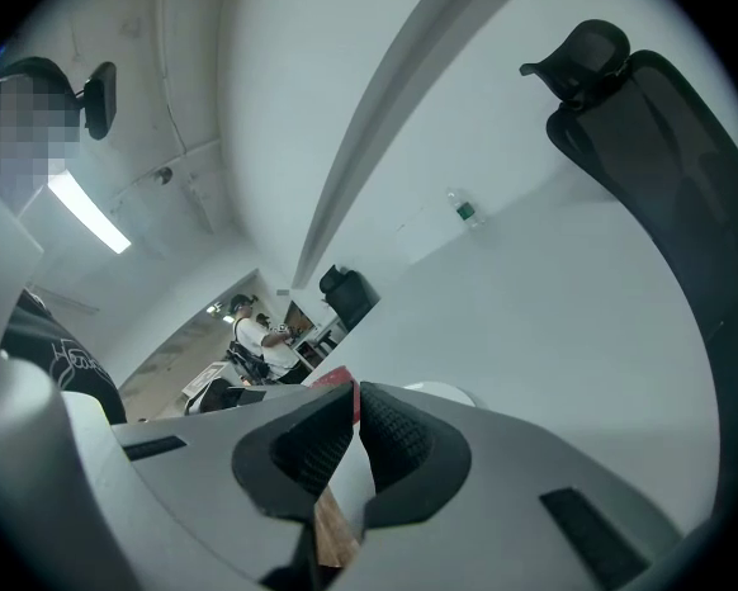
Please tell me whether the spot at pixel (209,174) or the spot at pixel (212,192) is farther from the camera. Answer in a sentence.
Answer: The spot at pixel (212,192) is further away.
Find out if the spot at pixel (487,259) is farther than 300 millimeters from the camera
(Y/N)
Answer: Y
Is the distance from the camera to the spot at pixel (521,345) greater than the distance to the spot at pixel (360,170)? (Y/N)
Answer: N
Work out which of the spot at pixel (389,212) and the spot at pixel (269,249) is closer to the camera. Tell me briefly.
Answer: Closer: the spot at pixel (389,212)
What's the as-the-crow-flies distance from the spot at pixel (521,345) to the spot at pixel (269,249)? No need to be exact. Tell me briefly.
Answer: Looks like 2717 millimeters.
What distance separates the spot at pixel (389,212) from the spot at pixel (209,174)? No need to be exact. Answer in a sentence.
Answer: It's about 2250 millimeters.
